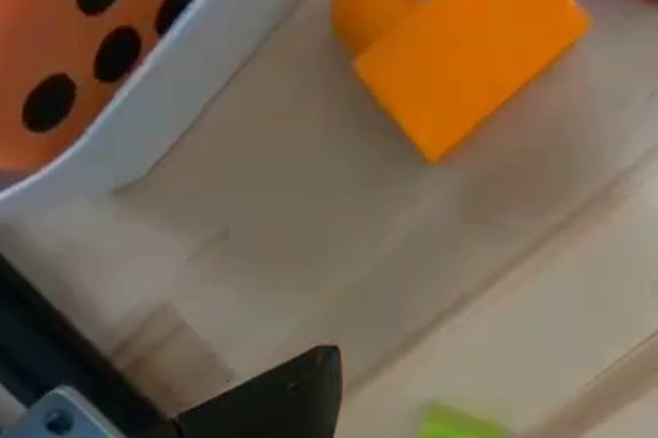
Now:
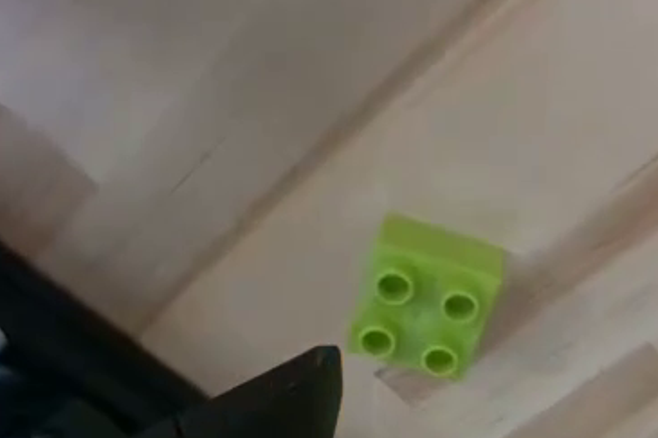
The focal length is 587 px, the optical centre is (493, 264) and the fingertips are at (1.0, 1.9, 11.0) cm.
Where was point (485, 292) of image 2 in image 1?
out of view
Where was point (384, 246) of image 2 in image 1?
[430, 424]
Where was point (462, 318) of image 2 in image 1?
out of view
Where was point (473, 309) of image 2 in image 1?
out of view
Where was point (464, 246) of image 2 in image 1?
[482, 425]
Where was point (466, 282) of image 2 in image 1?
out of view
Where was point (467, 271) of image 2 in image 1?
out of view
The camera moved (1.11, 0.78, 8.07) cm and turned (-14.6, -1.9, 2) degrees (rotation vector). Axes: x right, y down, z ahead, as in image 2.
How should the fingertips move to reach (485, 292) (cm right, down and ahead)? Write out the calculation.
In image 1: out of view, so can't triangulate
Depth ≈ 14.0 cm
Right of the camera = (x - centre x) × depth / focal length = (485 - 493) × 14.0 / 587 = -0.2 cm
Down from the camera = (y - centre y) × depth / focal length = (292 - 264) × 14.0 / 587 = 0.7 cm
Offset = (right, down, depth) - fingertips = (-0.2, 0.7, 14.0) - (1.0, 1.9, 11.0) = (-1.2, -1.2, 3.0) cm
Would closing now pinch that exact spot? no
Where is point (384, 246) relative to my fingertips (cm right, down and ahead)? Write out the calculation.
In image 1: (430, 424)
Lens distortion: small
Without the rotation = (430, 424) rotated by (14.6, 1.9, -2) degrees = (454, 272)
Parallax in x = 454 - 384 = 70 px
Pixels from centre = 454 - 493 = -39 px
Depth = (focal length × move right - pixels from centre × move ahead) / parallax = (587 × 1.11 - (-39) × 8.07) / 70 = (651.57 - (-314.73)) / 70 = 966.3 / 70 = 13.8 cm
Right of the camera = (x - centre x) × depth / focal length = (384 - 493) × 13.8 / 587 = -2.6 cm
Down from the camera = (y - centre y) × depth / focal length = (246 - 264) × 13.8 / 587 = -0.4 cm
Offset = (right, down, depth) - fingertips = (-2.6, -0.4, 13.8) - (1.0, 1.9, 11.0) = (-3.6, -2.3, 2.8) cm
Would closing now pinch that exact spot? no
